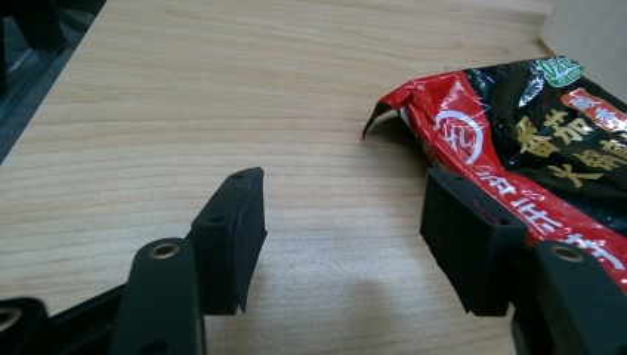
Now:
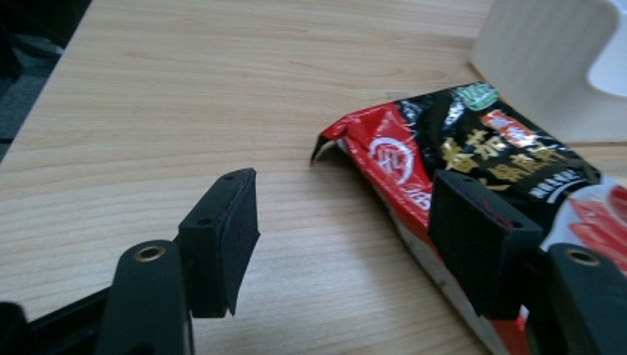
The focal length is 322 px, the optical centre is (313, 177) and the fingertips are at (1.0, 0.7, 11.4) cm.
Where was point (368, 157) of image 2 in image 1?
[433, 131]
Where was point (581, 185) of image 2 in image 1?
out of view
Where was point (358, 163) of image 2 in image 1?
[422, 136]
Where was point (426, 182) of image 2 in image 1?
[497, 165]
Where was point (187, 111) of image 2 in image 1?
[227, 73]
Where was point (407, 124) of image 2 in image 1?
[478, 97]
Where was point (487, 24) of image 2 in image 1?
[562, 0]
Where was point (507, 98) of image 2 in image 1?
[590, 77]
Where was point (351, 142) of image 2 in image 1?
[415, 112]
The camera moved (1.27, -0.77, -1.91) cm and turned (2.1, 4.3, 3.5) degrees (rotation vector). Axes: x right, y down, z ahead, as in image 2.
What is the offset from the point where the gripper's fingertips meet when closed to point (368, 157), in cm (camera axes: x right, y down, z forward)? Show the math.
In image 1: (433, 131)
Lens distortion: small
Without the rotation = (433, 131) rotated by (-2.1, -4.3, -3.5) degrees = (403, 138)
Shift in x = 403 - 368 = 35 px
Pixels from centre = 403 - 313 = 90 px
Depth = (focal length * move right - pixels from centre * move ahead) / shift = (322 * 1.27 - 90 * (-1.91)) / 35 = (408.94 - (-171.9)) / 35 = 580.84 / 35 = 16.6 cm
Right of the camera = (x - centre x) * depth / focal length = (368 - 313) * 16.6 / 322 = 2.8 cm
Down from the camera = (y - centre y) * depth / focal length = (157 - 177) * 16.6 / 322 = -1.0 cm
From the fingertips = (right, down, depth) - fingertips = (2.8, -1.0, 16.6) - (1.0, 0.7, 11.4) = (1.8, -1.7, 5.2) cm
Would the fingertips close on that exact spot? no
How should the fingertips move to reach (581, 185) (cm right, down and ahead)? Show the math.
In image 1: out of view, so can't triangulate
Estimated depth: about 16.9 cm
Right of the camera = (x - centre x) * depth / focal length = (581 - 313) * 16.9 / 322 = 14.1 cm
Down from the camera = (y - centre y) * depth / focal length = (185 - 177) * 16.9 / 322 = 0.4 cm
From the fingertips = (right, down, depth) - fingertips = (14.1, 0.4, 16.9) - (1.0, 0.7, 11.4) = (13.1, -0.3, 5.5) cm
Would the fingertips close on that exact spot? no
